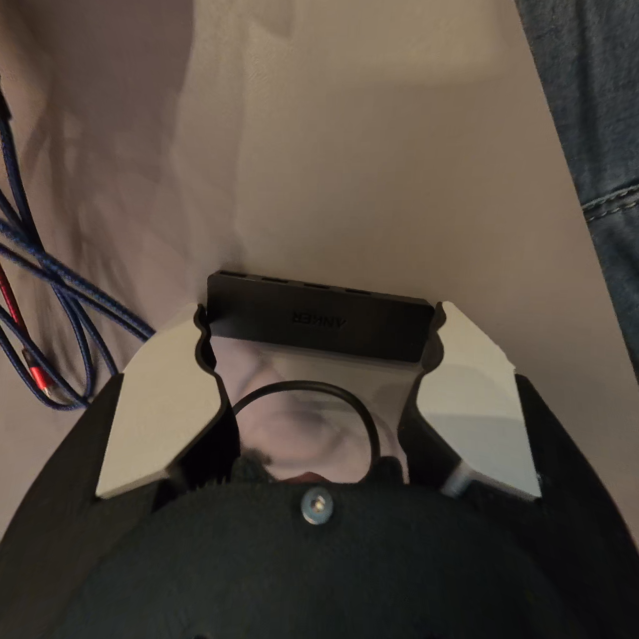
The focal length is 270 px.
How much distance separates the camera from the desk at (x=345, y=155)? 11.9 cm
How much distance separates the camera from the point at (x=326, y=243)? 13.0 cm
How much distance separates the camera from the black hub at (x=318, y=323)? 12.9 cm
How much distance separates the camera from the point at (x=407, y=85)? 11.1 cm
How much distance separates the camera from the point at (x=626, y=403)? 15.6 cm
How much distance separates the camera from the point at (x=170, y=30)? 10.6 cm
Guess how far the point at (x=188, y=103) is from the lens. 11.3 cm
